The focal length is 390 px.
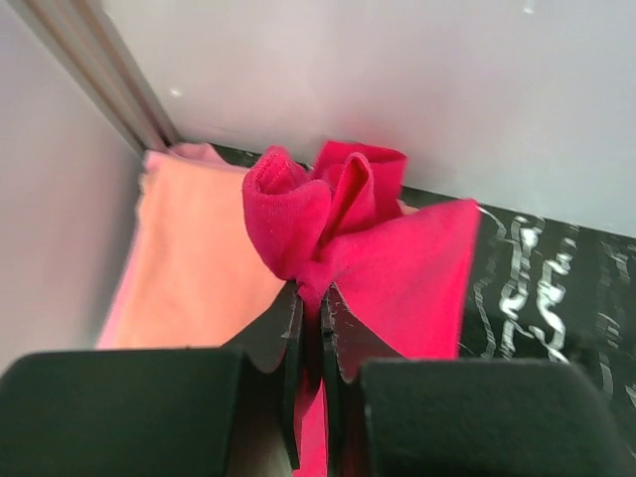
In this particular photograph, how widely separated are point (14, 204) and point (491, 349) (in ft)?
1.288

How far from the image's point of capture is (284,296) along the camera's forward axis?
0.123 m

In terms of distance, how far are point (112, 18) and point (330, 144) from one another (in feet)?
0.569

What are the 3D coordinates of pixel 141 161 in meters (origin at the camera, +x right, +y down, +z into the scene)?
(-0.165, -0.075, 0.358)

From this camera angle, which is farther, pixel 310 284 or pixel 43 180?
pixel 43 180

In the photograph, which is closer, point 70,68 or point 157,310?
point 70,68

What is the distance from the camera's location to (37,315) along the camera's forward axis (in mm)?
256

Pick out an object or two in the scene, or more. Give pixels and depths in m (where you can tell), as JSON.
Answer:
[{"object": "vivid magenta-pink cloth t-shirt", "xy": [402, 268]}, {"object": "grey wall", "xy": [397, 79], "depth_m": 0.238}, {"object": "pale salmon-pink t-shirt", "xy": [189, 268], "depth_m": 0.308}]

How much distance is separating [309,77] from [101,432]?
0.837ft

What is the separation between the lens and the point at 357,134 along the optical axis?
12.42 inches

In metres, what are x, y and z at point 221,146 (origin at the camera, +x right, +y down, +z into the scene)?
(-0.099, -0.097, 0.391)

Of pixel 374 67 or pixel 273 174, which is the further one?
pixel 374 67

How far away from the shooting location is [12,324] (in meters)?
0.235

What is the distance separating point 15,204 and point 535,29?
0.291 meters

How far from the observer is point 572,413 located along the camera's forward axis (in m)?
0.031

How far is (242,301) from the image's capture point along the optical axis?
305 millimetres

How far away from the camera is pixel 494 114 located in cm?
25.3

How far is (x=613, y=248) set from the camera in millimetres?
404
